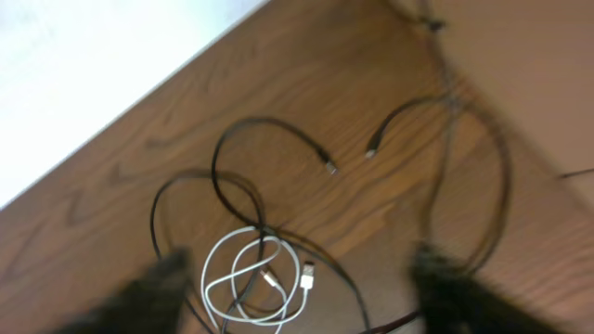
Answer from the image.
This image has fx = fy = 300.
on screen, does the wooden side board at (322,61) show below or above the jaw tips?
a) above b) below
a

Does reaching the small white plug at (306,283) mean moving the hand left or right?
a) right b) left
a

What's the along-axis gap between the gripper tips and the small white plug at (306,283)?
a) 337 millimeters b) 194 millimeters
b

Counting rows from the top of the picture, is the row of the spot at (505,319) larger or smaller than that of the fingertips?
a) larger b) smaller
a

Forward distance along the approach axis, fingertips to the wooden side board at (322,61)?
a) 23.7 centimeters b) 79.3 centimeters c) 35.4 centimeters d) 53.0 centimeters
c

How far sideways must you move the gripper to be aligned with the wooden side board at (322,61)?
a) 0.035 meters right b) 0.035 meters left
a

